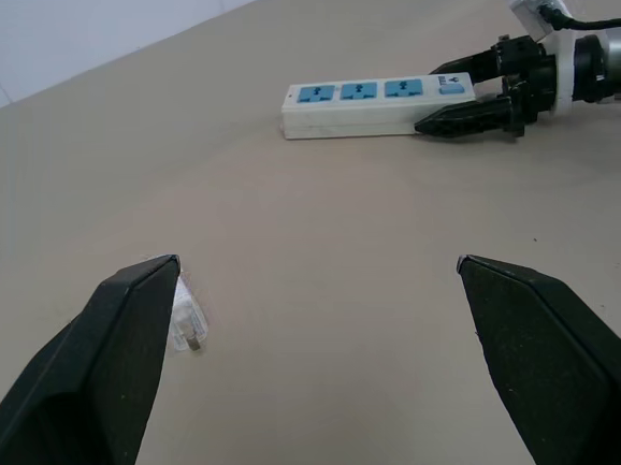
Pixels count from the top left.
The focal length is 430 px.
Operator: How long is the power strip near (364, 107) please? Answer in a sentence.
Robot: I'd put the power strip near (364, 107) at 16.5 cm.
Operator: What's the camera depth reading for the power strip near (364, 107)? Tell me briefly.
Robot: Approximately 38.5 cm.
